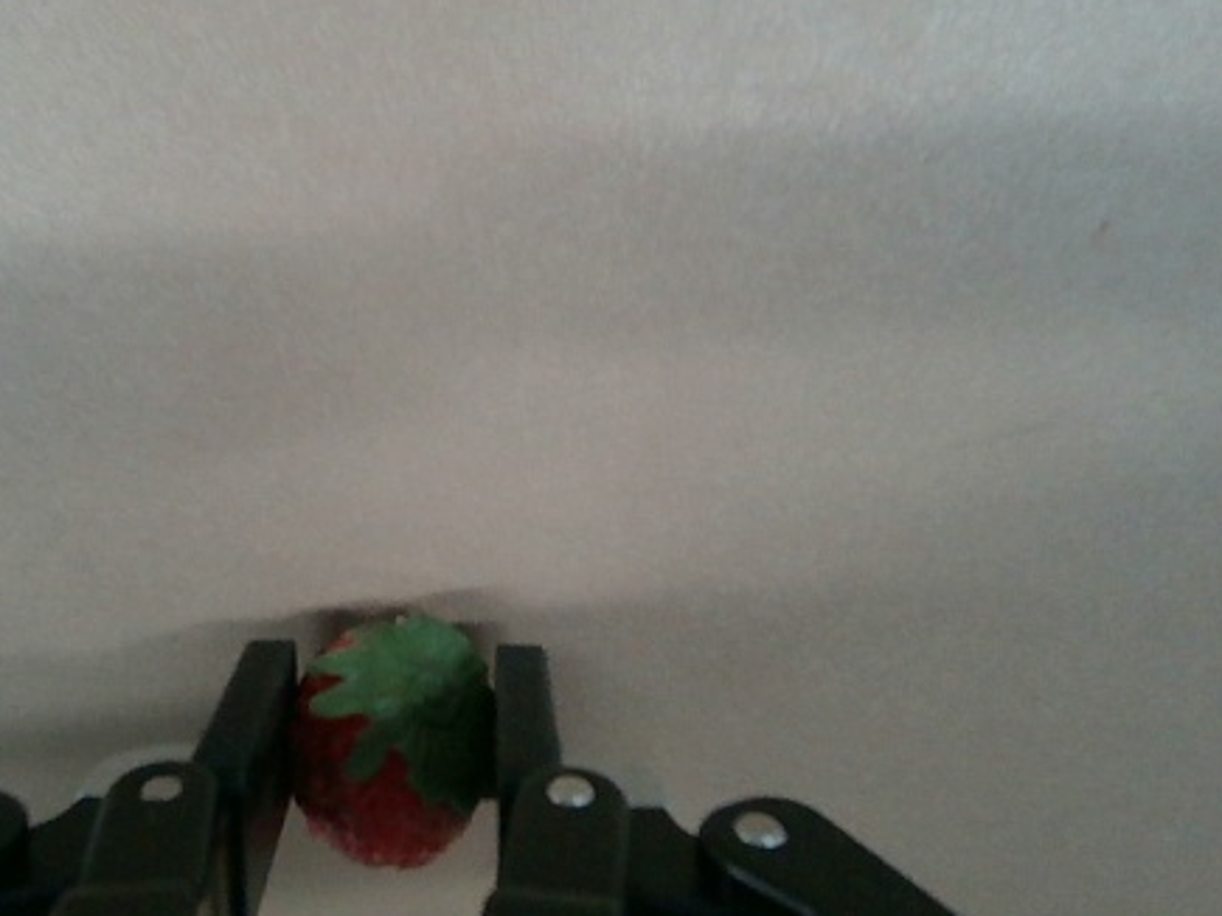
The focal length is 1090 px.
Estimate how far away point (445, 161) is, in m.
0.156
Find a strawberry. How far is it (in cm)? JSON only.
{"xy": [391, 731], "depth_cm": 14.3}
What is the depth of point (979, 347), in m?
0.161
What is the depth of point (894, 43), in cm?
15.5
